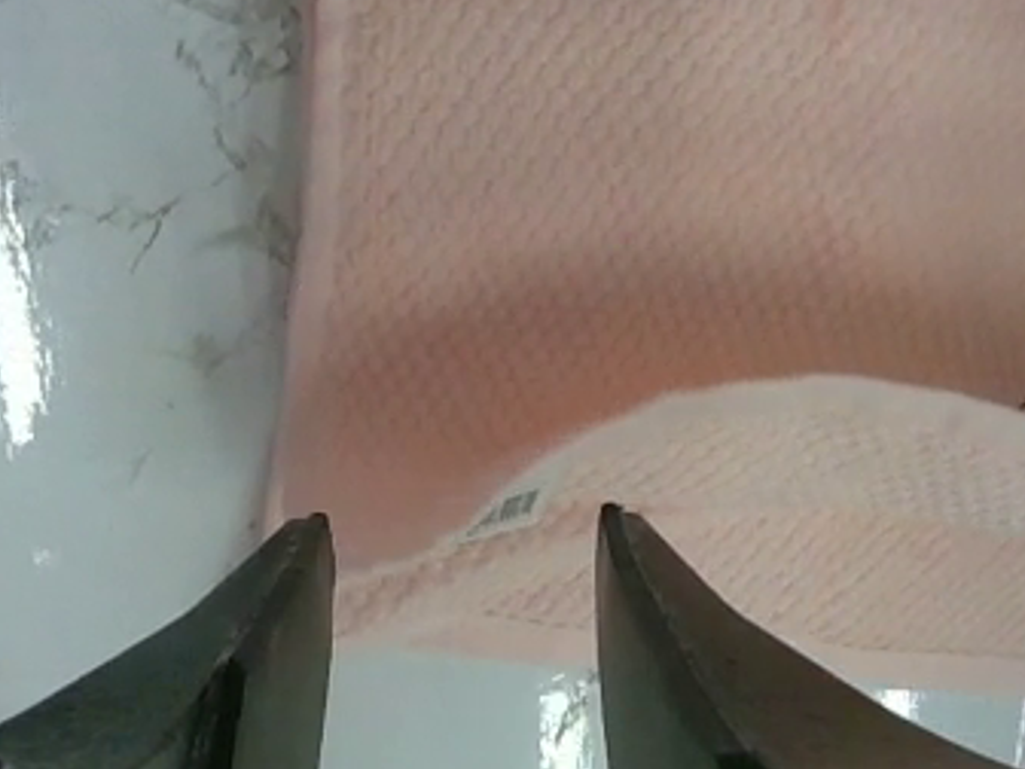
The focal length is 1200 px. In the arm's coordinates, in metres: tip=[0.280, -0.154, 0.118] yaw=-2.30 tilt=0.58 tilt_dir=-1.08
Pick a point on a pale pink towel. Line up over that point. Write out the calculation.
Pale pink towel: pixel (931, 25)
Spot straight below the gripper: (350, 319)
Offset right in the image ≈ 0.126 m
Offset up in the image ≈ 0.057 m
Image right, in the arm's axes = (cos(yaw), sin(yaw)) = (cos(-2.30), sin(-2.30)) = (-0.666, -0.746)
Image up, in the arm's axes = (-sin(yaw), cos(yaw)) = (0.746, -0.666)
Move = offset right × image right + offset up × image up = 0.126 × (-0.666, -0.746) + 0.057 × (0.746, -0.666) = (-0.041, -0.132) m
Goal = tip + move = (0.280, -0.154) + (-0.041, -0.132) = (0.239, -0.286) m
Length of the move = √((-0.041)² + (-0.132)²) = 0.138 m
Lined up already (within 0.02 m)? 0.138 ≥ 0.02, so no
